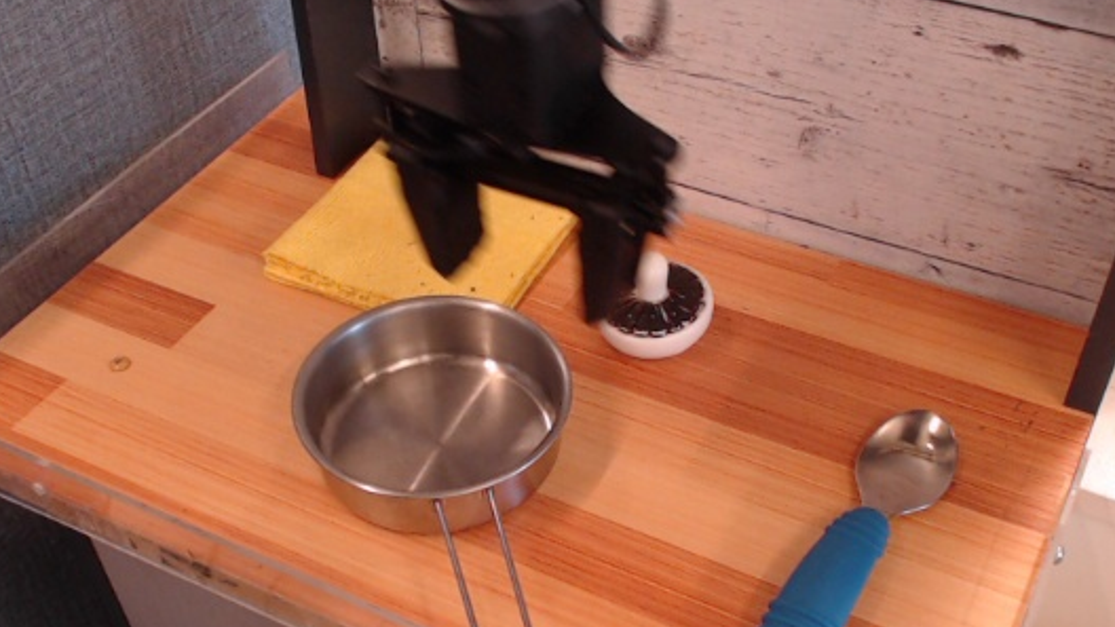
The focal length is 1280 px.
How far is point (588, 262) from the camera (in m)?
0.40
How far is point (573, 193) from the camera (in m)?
0.39
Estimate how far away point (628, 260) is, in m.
0.42
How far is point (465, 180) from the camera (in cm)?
42.6
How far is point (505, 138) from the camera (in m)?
0.38
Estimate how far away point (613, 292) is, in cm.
40.2
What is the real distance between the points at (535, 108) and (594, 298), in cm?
6.7
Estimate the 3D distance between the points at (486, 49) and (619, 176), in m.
0.05
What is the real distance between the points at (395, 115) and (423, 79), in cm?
1.6
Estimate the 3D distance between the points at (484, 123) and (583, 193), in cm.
3.6
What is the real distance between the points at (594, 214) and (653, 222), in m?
0.02
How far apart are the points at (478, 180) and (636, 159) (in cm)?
6.2
